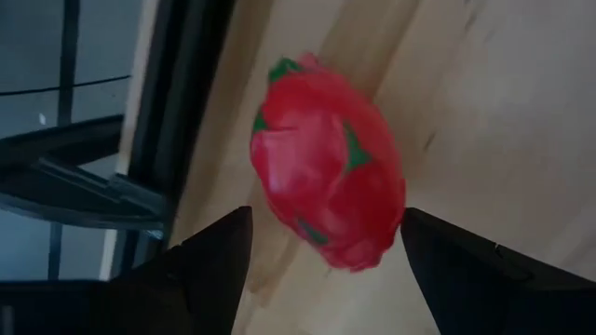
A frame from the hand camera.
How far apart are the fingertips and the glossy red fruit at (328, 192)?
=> 2.5cm.
